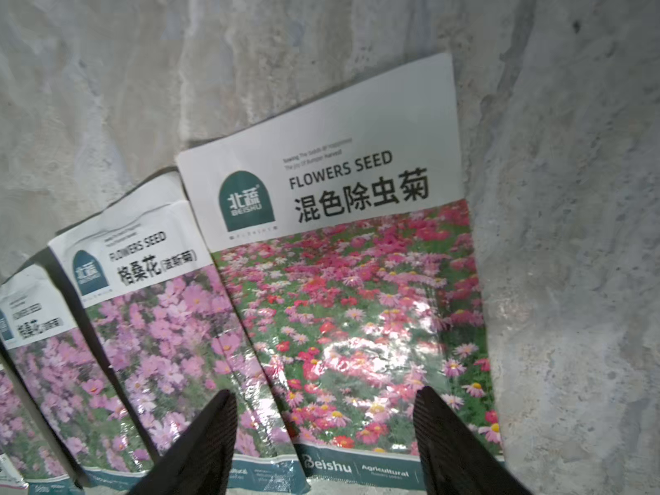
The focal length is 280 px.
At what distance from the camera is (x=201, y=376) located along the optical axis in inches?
6.37

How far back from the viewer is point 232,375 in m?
0.154

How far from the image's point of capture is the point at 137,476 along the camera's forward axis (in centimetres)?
20.1

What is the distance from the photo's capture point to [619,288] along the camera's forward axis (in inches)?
3.84

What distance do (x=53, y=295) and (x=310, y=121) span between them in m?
0.197

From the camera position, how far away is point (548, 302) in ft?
0.343

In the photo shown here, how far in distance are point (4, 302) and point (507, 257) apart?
1.029ft

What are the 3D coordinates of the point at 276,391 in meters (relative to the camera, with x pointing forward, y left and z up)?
(0.150, 0.029, -0.072)

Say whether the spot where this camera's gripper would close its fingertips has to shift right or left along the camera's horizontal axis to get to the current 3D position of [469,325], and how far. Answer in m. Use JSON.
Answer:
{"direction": "right", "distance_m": 0.058}

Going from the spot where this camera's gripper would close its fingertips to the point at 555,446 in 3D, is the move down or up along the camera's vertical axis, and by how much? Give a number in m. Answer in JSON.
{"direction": "down", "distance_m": 0.028}

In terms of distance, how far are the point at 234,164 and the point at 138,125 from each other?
53mm

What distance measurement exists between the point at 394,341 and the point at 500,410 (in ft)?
0.167

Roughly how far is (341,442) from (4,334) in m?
0.261

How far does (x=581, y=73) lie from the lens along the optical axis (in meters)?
0.084

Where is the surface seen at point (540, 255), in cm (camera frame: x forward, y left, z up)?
(10.1, -7.4, -0.3)

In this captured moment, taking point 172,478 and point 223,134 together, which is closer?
point 172,478

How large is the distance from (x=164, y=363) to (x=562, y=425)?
0.203 metres

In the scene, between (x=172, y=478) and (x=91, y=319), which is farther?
(x=91, y=319)

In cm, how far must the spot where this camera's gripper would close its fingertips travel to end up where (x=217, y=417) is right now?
3.3

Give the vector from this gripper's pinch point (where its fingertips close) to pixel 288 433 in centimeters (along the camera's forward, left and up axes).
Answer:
(6.1, 2.0, -4.8)

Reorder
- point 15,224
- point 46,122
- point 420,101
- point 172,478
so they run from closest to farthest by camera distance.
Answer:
point 172,478 → point 420,101 → point 46,122 → point 15,224

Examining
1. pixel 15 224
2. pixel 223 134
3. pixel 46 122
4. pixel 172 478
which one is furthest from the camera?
pixel 15 224

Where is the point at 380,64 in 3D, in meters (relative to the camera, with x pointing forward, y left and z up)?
(0.096, -0.017, 0.059)

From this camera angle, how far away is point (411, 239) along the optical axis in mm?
110

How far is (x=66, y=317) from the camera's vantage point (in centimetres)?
17.3

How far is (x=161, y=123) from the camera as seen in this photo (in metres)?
0.123
